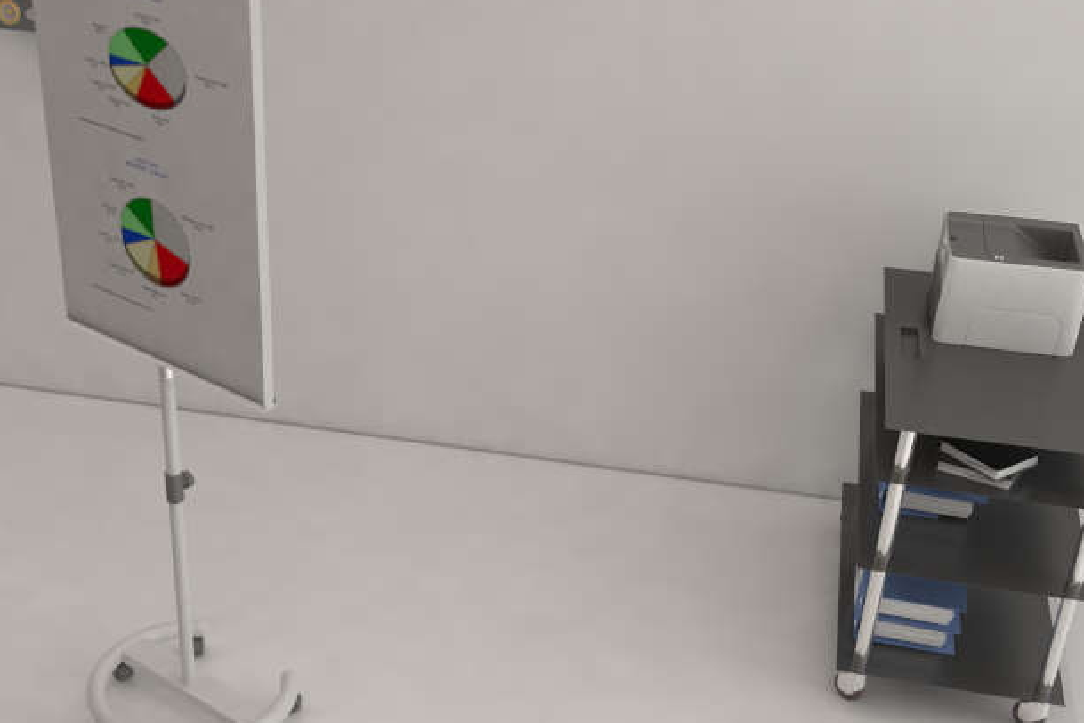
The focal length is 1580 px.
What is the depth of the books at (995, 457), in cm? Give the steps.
Endpoints: (940, 449), (1037, 463)
True size ≈ 23.9 cm
Size in pixels = √((1037 − 940)² + (463 − 449)²) = 98 px
Depth = focal length × true size / size in pixels = 1580 × 23.9 / 98 = 385.3 cm
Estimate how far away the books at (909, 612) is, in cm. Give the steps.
Endpoints: (853, 604), (960, 622)
True size ≈ 29.6 cm
Size in pixels = √((960 − 853)² + (622 − 604)²) = 109 px
Depth = focal length × true size / size in pixels = 1580 × 29.6 / 109 = 429.1 cm
